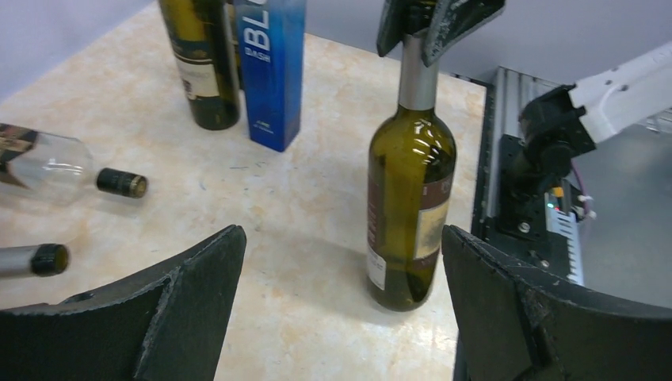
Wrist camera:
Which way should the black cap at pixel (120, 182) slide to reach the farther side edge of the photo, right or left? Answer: right
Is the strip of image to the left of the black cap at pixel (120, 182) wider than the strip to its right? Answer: no
